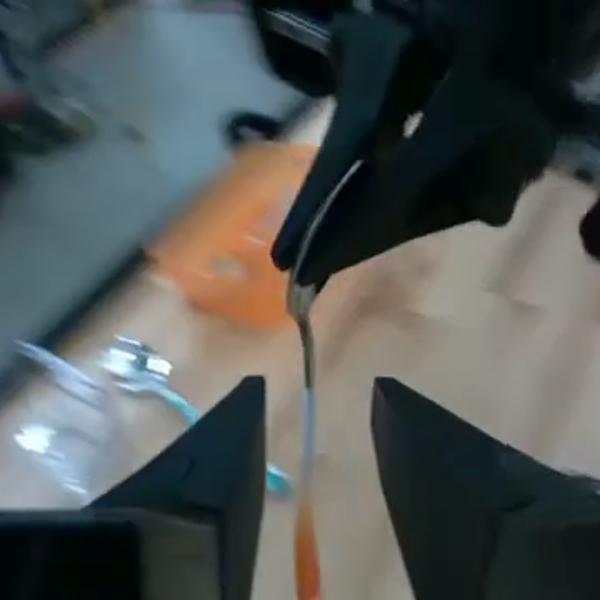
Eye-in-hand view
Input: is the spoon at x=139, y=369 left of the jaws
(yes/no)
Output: yes
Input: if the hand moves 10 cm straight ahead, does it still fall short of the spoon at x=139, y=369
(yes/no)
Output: yes
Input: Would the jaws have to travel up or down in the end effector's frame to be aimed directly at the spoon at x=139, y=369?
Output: down
